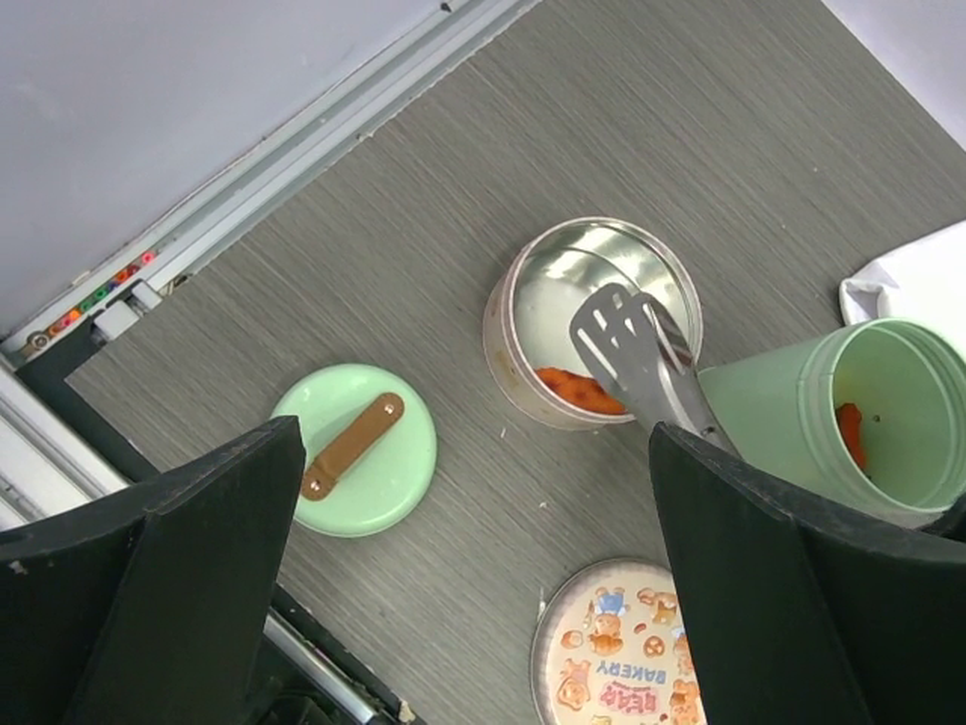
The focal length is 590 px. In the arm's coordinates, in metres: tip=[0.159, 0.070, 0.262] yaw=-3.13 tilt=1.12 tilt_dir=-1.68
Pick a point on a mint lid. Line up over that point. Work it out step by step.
Mint lid: at (355, 450)
Going straight down, the gripper lands at: (387, 471)
Error right in the image ≈ -0.021 m
Error up in the image ≈ 0.011 m
Image right, in the arm's axes = (cos(yaw), sin(yaw)) = (cos(-3.13), sin(-3.13)) = (-1.000, -0.012)
Image up, in the arm's axes = (-sin(yaw), cos(yaw)) = (0.012, -1.000)
Move = error right · image right + error up · image up = -0.021 · (-1.000, -0.012) + 0.011 · (0.012, -1.000) = (0.021, -0.011) m
Goal = tip + move = (0.159, 0.070) + (0.021, -0.011) = (0.180, 0.059) m
Distance to move = √(0.021² + (-0.011)²) = 0.024 m
Lined up to begin with (within 0.02 m)? 0.024 ≥ 0.02, so no
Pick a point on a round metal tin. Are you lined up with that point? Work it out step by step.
Round metal tin: at (551, 310)
Going straight down, the gripper lands at: (387, 471)
Error right in the image ≈ 0.116 m
Error up in the image ≈ 0.120 m
Image right, in the arm's axes = (cos(yaw), sin(yaw)) = (cos(-3.13), sin(-3.13)) = (-1.000, -0.012)
Image up, in the arm's axes = (-sin(yaw), cos(yaw)) = (0.012, -1.000)
Move = error right · image right + error up · image up = 0.116 · (-1.000, -0.012) + 0.120 · (0.012, -1.000) = (-0.115, -0.121) m
Goal = tip + move = (0.159, 0.070) + (-0.115, -0.121) = (0.044, -0.051) m
Distance to move = √((-0.115)² + (-0.121)²) = 0.167 m
Lined up (within 0.02 m)? 0.167 ≥ 0.02, so no
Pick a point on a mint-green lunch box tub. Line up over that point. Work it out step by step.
Mint-green lunch box tub: at (876, 423)
Going straight down, the gripper lands at: (387, 471)
Error right in the image ≈ 0.306 m
Error up in the image ≈ 0.033 m
Image right, in the arm's axes = (cos(yaw), sin(yaw)) = (cos(-3.13), sin(-3.13)) = (-1.000, -0.012)
Image up, in the arm's axes = (-sin(yaw), cos(yaw)) = (0.012, -1.000)
Move = error right · image right + error up · image up = 0.306 · (-1.000, -0.012) + 0.033 · (0.012, -1.000) = (-0.306, -0.037) m
Goal = tip + move = (0.159, 0.070) + (-0.306, -0.037) = (-0.147, 0.033) m
Distance to move = √((-0.306)² + (-0.037)²) = 0.308 m
Lined up to begin with (within 0.02 m)? 0.308 ≥ 0.02, so no
